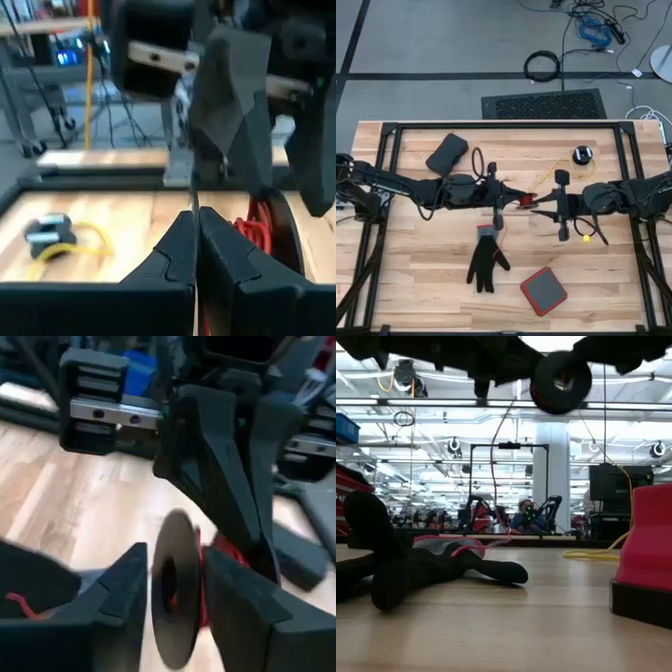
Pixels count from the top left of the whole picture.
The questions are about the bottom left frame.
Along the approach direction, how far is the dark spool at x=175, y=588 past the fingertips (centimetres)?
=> 0.6 centimetres
